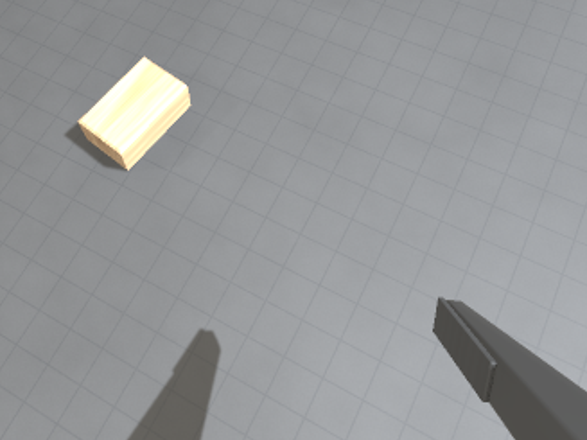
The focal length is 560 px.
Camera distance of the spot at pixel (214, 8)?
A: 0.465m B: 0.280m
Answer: B
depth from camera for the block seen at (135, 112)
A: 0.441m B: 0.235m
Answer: B
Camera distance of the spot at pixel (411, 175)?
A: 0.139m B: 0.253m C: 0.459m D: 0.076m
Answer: B
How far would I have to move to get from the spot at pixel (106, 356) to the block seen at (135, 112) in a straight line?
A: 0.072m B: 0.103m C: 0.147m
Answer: B
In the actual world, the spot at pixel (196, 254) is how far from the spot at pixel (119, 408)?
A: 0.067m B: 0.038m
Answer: A
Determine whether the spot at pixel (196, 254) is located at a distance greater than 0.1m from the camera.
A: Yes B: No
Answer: A
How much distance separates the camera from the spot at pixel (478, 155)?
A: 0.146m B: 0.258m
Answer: B
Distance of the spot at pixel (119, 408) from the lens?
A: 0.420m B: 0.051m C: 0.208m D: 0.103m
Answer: C
